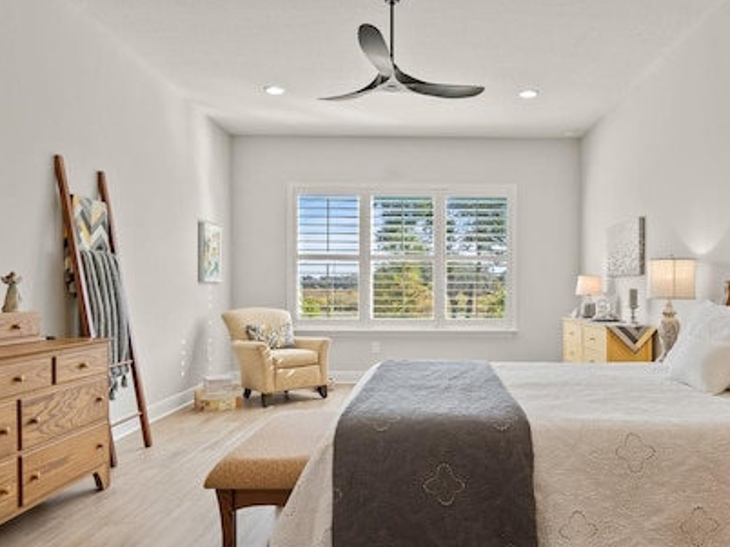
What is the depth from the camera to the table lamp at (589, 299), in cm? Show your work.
Edges: (588, 274), (588, 318)
Real span across the line of sight ≈ 41.5 cm
Apparent span = 318 - 274 = 44 px
Focal length ≈ 580 px
Distance from the camera = focal length × real span / apparent span = 580 × 41.5 / 44 = 547.0 cm
